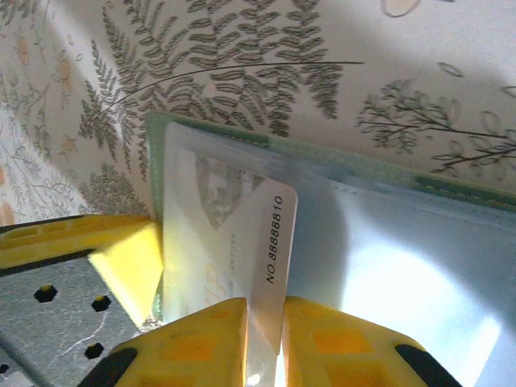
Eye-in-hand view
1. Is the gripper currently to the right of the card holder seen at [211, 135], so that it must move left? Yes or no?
Yes
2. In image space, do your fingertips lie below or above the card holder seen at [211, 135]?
Below
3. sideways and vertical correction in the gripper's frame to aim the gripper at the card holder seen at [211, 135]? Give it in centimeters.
Left: 1.8 centimeters; up: 4.3 centimeters
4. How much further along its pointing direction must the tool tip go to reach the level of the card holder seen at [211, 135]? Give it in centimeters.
4.3 centimeters
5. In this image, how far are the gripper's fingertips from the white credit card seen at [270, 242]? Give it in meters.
0.023 meters
